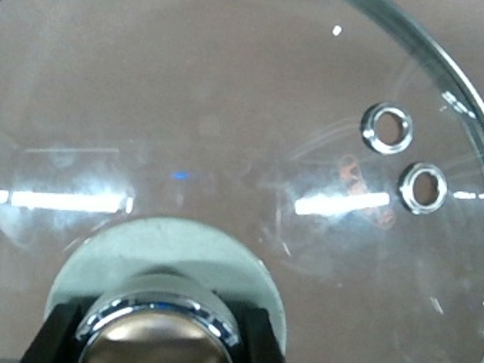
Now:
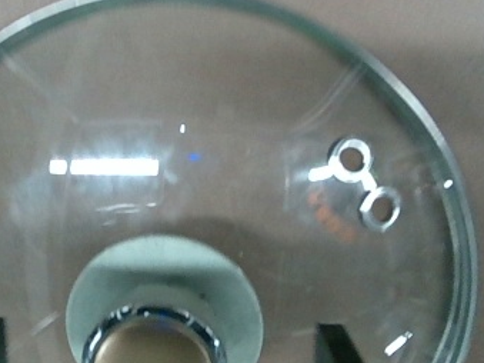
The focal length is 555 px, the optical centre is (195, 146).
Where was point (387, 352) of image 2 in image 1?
out of view
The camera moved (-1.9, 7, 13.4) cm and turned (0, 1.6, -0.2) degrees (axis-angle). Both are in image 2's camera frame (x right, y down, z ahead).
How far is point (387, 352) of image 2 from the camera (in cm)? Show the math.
Match in image 1: out of view, so can't triangulate
Depth ≈ 23.0 cm
